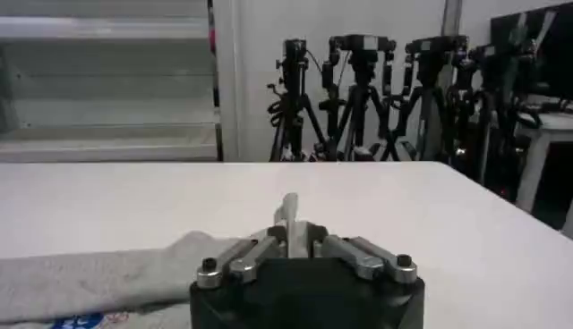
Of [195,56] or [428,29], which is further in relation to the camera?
[428,29]

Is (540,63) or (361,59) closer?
(361,59)

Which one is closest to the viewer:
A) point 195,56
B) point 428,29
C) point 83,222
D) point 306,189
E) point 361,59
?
point 83,222

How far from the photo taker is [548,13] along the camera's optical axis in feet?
3.891

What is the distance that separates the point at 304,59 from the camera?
0.934 metres

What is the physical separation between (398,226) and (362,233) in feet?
0.161

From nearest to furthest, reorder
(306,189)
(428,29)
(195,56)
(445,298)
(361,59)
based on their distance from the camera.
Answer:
(445,298)
(306,189)
(361,59)
(195,56)
(428,29)

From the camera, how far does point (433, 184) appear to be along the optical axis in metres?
0.481

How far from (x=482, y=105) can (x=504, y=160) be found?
0.234 metres

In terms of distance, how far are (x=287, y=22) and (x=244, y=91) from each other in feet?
1.272

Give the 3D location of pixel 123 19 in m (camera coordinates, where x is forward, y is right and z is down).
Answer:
(1.185, -0.675, -0.610)

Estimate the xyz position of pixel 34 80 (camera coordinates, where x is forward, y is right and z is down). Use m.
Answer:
(1.200, -1.046, -0.369)

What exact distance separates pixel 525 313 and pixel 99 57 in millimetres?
1478

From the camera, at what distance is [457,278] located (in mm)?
265

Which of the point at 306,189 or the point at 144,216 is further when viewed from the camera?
the point at 306,189

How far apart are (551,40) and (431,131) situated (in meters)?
0.625

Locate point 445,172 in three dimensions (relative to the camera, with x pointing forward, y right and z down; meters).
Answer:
(0.538, 0.283, 0.003)

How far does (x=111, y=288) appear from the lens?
24.4 cm

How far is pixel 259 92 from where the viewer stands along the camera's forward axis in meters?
1.480

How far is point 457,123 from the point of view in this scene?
3.747ft

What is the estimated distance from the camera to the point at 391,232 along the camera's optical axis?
1.113ft

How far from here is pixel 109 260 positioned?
28.0 cm

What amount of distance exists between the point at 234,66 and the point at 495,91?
1092 mm
